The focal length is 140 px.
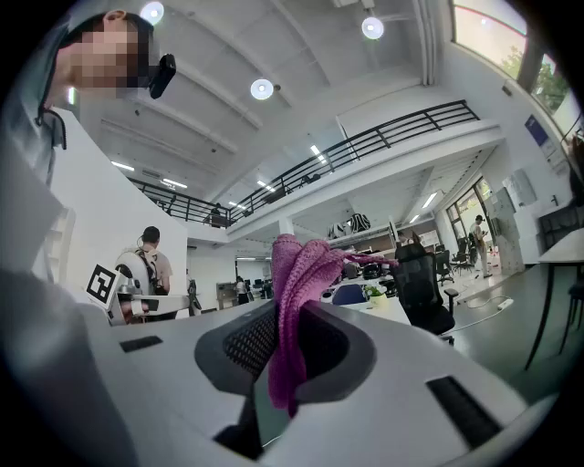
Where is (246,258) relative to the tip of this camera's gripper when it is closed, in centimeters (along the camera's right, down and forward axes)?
(-191.1, 115.5, 574.6)

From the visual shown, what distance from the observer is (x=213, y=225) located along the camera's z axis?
172.93 inches

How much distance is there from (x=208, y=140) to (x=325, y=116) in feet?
14.334

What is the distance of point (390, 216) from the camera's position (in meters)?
1.971

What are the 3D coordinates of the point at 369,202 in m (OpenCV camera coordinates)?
(2.153, -0.775, 3.427)

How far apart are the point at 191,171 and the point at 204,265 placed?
14.556ft

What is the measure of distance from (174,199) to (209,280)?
3.084m

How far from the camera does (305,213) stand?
3068 mm

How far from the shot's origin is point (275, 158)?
18.105 feet

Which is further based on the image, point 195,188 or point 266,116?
point 195,188

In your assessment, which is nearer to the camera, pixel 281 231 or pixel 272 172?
pixel 281 231

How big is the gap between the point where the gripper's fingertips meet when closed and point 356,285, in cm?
182.2

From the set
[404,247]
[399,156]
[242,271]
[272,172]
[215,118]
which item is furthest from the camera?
[272,172]

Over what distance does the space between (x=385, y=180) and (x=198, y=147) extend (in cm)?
629.5

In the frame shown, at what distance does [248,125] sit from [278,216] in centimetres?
379.0

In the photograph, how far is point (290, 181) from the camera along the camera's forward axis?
3.661 metres

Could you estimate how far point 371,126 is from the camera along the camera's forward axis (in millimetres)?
2484

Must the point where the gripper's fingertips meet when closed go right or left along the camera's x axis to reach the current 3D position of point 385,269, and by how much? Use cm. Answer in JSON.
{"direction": "right", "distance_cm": 159.3}

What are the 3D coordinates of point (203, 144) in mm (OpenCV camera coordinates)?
(-3380, -3398, 4341)

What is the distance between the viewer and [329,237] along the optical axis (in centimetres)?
268.1

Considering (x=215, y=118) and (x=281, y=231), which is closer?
(x=281, y=231)

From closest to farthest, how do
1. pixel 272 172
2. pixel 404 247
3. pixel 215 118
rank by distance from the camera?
1. pixel 404 247
2. pixel 215 118
3. pixel 272 172

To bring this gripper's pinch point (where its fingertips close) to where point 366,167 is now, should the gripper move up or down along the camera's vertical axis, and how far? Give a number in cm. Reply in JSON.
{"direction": "up", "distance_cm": 119.4}

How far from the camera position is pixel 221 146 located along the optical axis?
182.23 inches

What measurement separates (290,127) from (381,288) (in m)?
5.474

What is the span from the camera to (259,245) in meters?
5.720

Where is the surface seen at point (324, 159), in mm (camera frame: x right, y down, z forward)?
(801, -1701, 2978)
